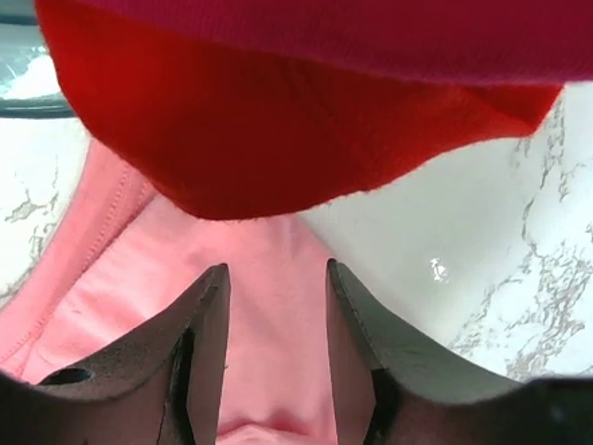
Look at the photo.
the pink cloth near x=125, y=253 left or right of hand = left
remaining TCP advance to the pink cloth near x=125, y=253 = 24 mm
